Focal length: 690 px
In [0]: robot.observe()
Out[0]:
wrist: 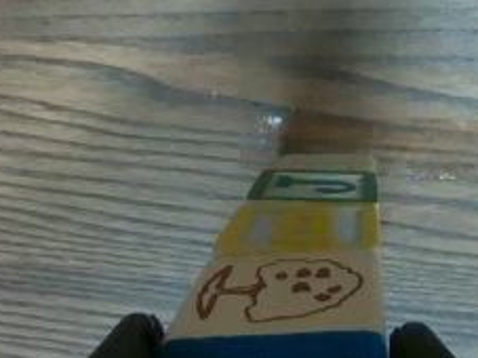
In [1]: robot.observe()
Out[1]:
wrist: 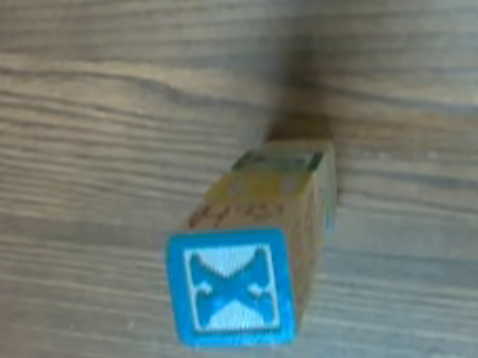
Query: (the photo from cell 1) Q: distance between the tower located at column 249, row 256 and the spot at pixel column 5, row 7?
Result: 192 mm
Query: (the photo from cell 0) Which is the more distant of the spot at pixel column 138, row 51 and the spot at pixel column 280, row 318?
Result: the spot at pixel column 138, row 51
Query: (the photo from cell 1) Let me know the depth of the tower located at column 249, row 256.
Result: 169 mm
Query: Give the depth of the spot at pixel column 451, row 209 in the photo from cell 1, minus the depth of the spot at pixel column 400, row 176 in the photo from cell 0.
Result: 73 mm
